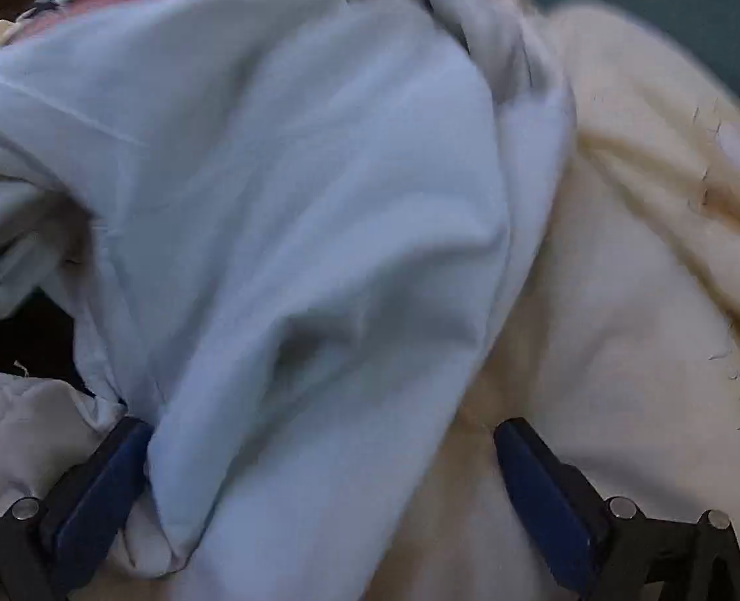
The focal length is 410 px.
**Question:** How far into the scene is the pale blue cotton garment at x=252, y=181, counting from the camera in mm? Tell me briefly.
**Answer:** The camera is 69 mm from the pale blue cotton garment at x=252, y=181.

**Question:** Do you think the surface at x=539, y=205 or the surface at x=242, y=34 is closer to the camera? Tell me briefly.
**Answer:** the surface at x=242, y=34

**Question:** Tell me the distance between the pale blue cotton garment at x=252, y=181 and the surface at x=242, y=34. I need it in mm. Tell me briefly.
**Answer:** That's roughly 31 mm.

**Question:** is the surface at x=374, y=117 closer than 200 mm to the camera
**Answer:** yes

